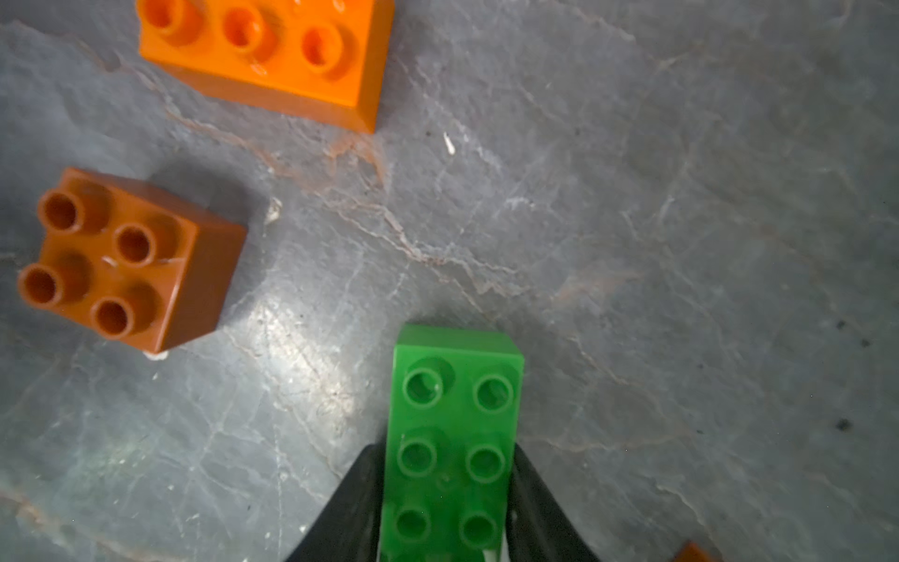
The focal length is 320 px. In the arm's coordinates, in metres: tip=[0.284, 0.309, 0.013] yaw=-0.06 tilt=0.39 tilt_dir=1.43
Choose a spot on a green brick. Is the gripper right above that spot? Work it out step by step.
Green brick: pixel (457, 389)
Going straight down, the gripper lands at: (442, 459)
Offset right in the image ~ 0.003 m
Offset up in the image ~ 0.027 m
Image right, in the arm's axes = (cos(yaw), sin(yaw)) = (cos(-0.06), sin(-0.06)) = (0.998, -0.060)
Image up, in the arm's axes = (-sin(yaw), cos(yaw)) = (0.060, 0.998)
Move = offset right * image right + offset up * image up = 0.003 * (0.998, -0.060) + 0.027 * (0.060, 0.998) = (0.005, 0.027) m
Goal = tip + move = (0.284, 0.309) + (0.005, 0.027) = (0.289, 0.336) m
Length of the move = sqrt(0.005**2 + 0.027**2) = 0.027 m
Lined up (within 0.02 m)? 0.027 >= 0.02, so no
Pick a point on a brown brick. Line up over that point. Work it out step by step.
Brown brick: pixel (132, 261)
Going straight down, the gripper lands at: (442, 459)
Offset right in the image ~ -0.068 m
Offset up in the image ~ 0.056 m
Image right, in the arm's axes = (cos(yaw), sin(yaw)) = (cos(-0.06), sin(-0.06)) = (0.998, -0.060)
Image up, in the arm's axes = (-sin(yaw), cos(yaw)) = (0.060, 0.998)
Move = offset right * image right + offset up * image up = -0.068 * (0.998, -0.060) + 0.056 * (0.060, 0.998) = (-0.065, 0.060) m
Goal = tip + move = (0.284, 0.309) + (-0.065, 0.060) = (0.219, 0.369) m
Length of the move = sqrt((-0.065)**2 + 0.060**2) = 0.088 m
Lined up before the move (within 0.02 m)? 0.088 >= 0.02, so no
